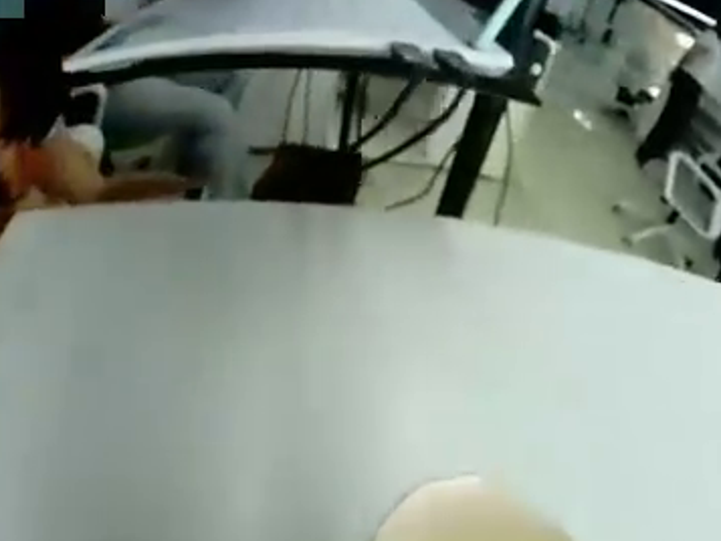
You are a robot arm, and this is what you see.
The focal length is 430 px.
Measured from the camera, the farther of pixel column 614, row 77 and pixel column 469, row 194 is pixel column 614, row 77.
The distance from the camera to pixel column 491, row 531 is 9.4 cm.
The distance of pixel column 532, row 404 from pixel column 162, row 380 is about 21.7 cm.
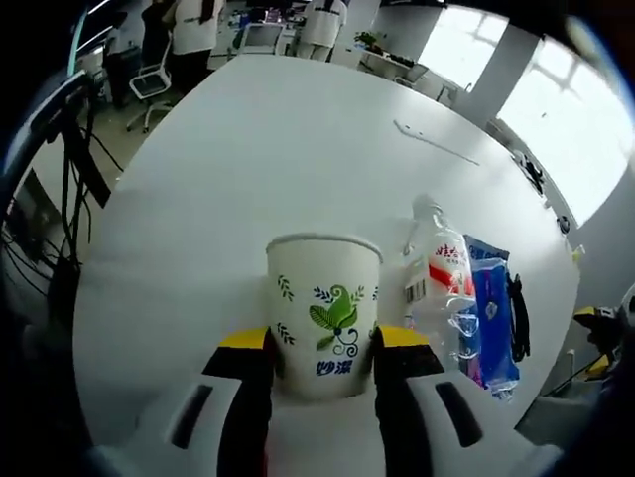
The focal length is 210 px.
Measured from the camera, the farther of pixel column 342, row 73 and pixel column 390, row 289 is pixel column 342, row 73.
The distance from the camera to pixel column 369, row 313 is 9.5 cm.
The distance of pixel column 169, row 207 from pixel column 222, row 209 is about 5.8 cm.
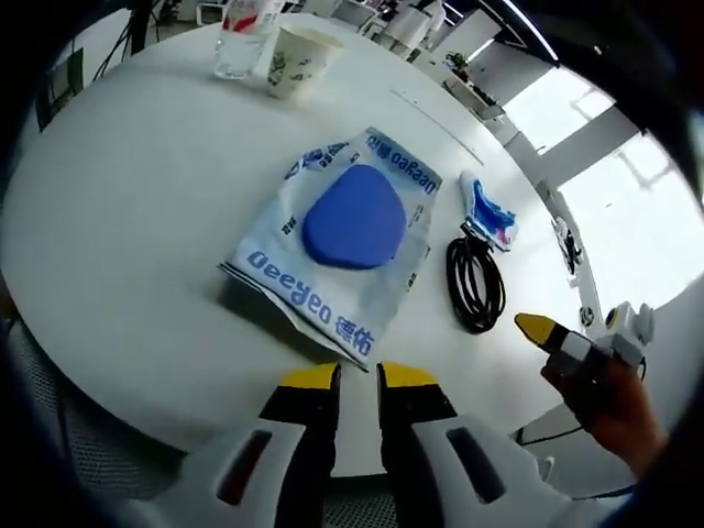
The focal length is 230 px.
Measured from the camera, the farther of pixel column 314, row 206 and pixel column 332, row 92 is pixel column 332, row 92.
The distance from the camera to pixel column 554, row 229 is 102.1 cm.
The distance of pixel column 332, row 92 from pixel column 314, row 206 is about 21.4 cm.
